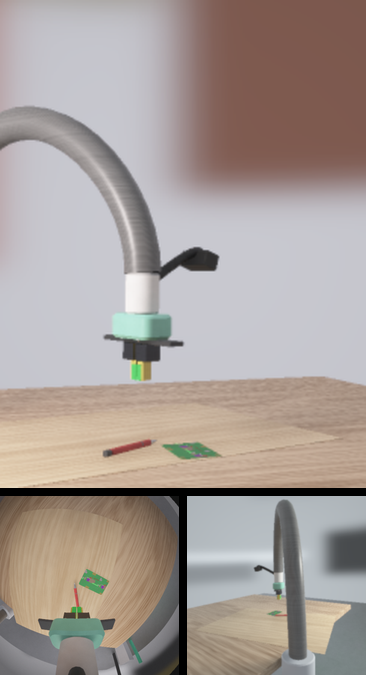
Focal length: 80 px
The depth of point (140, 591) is 28.8 centimetres.
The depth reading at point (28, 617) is 26.4 centimetres.
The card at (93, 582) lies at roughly 25.0 centimetres from the camera.
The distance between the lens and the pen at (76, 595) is 24.8 centimetres.
